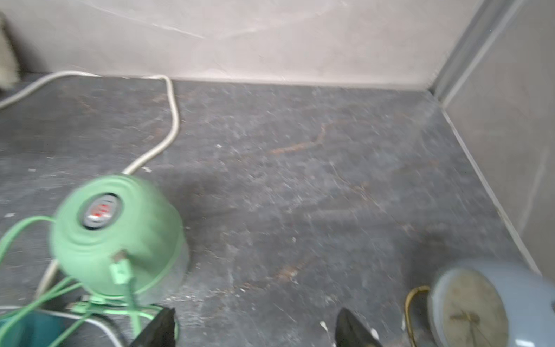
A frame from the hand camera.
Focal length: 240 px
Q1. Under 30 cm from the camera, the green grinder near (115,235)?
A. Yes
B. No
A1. A. Yes

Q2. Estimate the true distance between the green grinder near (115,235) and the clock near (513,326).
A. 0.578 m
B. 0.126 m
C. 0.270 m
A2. C. 0.270 m

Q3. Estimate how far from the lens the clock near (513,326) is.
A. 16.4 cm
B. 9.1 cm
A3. A. 16.4 cm

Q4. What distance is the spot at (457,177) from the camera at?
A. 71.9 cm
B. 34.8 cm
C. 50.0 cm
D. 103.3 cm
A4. B. 34.8 cm

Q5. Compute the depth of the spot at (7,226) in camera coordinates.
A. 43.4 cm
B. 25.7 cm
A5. B. 25.7 cm

